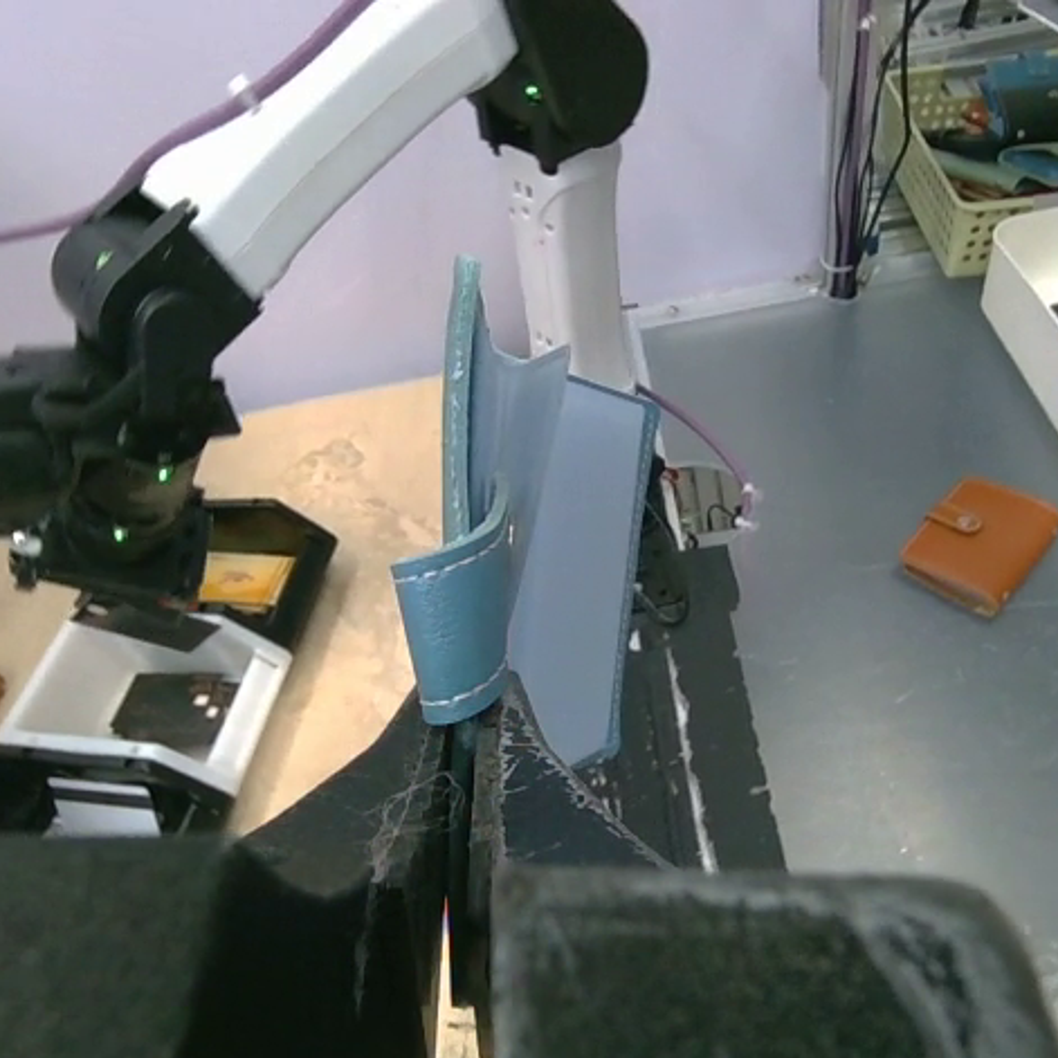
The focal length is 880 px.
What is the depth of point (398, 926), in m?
0.063
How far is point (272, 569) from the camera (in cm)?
78.5
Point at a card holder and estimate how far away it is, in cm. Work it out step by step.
Location: (984, 537)
Edge pixels: (932, 508), (1030, 573)
Size in pixels = sqrt((1030 - 932)^2 + (573 - 508)^2) = 118 px
True size: about 8.2 cm
Depth = focal length * true size / size in pixels = 880 * 8.2 / 118 = 61.2 cm
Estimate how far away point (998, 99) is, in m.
0.900
